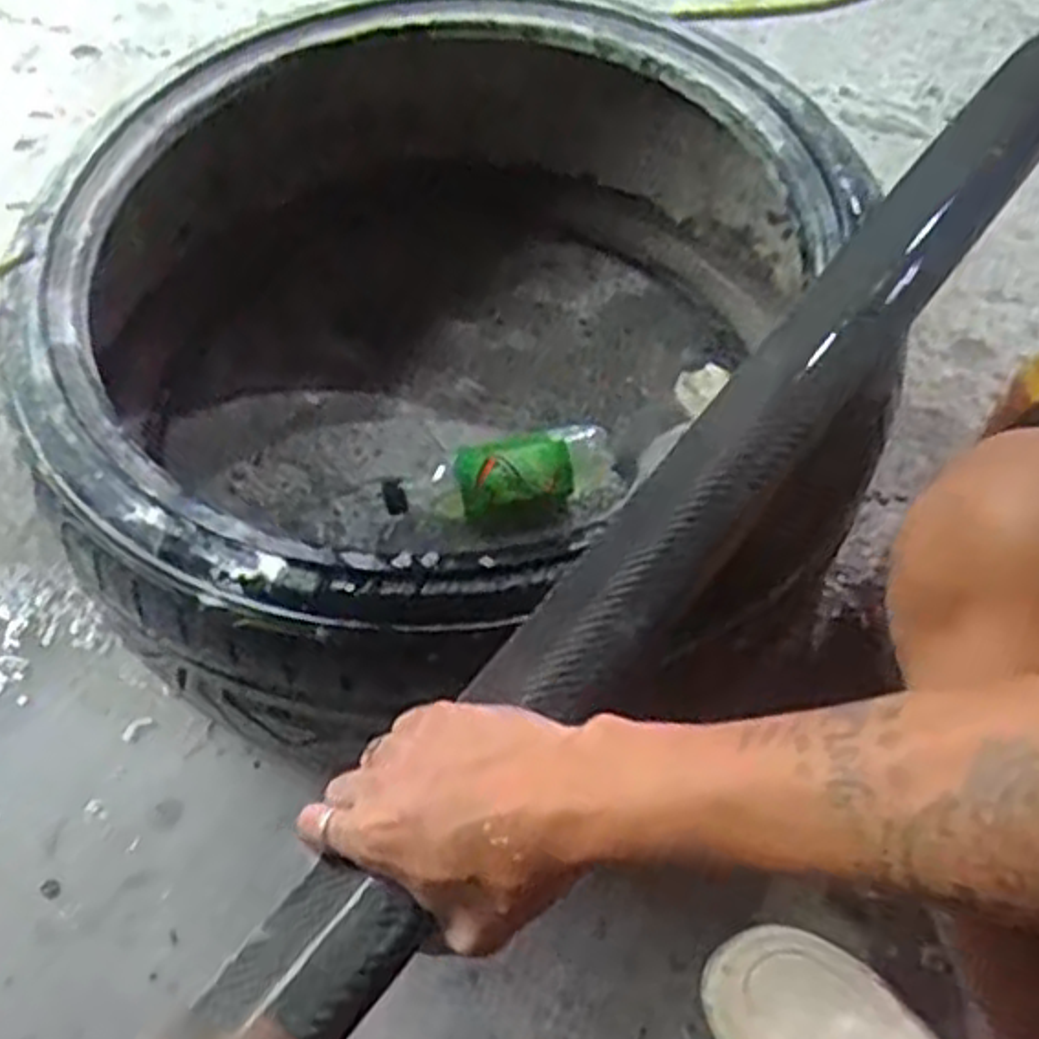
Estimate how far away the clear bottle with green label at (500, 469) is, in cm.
90.3
